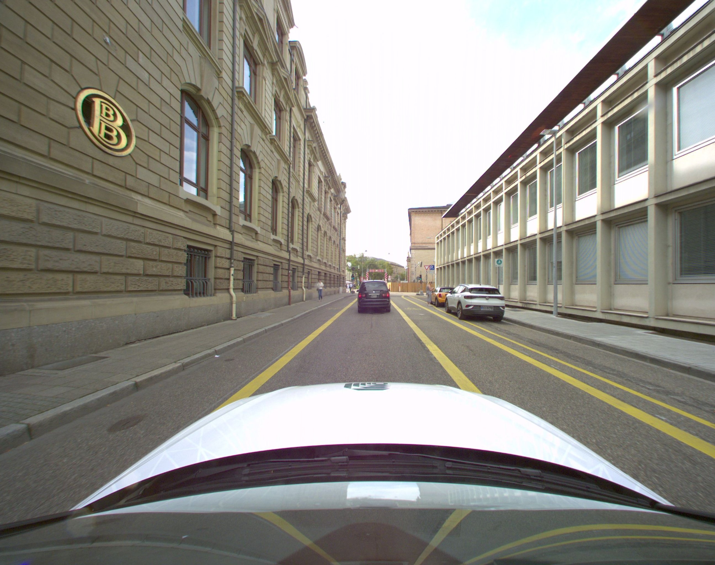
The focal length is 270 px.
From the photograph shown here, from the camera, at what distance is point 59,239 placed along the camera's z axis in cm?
474

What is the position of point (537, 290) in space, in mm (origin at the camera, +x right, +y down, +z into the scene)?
(9614, 537, 14725)

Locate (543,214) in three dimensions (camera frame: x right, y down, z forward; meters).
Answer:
(9.57, -3.46, 14.17)

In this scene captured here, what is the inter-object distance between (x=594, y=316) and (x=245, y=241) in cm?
1455

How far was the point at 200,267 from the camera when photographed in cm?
948

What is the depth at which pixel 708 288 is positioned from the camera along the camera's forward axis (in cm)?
716

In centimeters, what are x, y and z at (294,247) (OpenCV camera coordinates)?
(-482, -236, 1895)

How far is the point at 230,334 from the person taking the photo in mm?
7854

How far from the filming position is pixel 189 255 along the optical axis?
8528 mm

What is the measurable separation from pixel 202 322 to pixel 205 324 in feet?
0.63

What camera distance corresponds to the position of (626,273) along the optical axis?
9618mm

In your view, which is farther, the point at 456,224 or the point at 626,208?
the point at 456,224

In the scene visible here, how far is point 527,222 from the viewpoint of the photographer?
1605 centimetres

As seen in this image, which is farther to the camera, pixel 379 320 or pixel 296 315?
pixel 296 315

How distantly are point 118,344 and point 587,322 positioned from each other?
48.4ft

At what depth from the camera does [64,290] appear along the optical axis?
4846 millimetres

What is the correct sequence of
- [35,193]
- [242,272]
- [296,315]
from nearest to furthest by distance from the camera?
1. [35,193]
2. [242,272]
3. [296,315]

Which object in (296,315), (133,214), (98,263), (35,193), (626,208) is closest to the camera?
(35,193)

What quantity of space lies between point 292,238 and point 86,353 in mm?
15556

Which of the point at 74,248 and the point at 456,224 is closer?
the point at 74,248

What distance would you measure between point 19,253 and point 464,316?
1274 cm

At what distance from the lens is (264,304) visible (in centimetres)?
1362

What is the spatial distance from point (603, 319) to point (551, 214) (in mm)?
5921
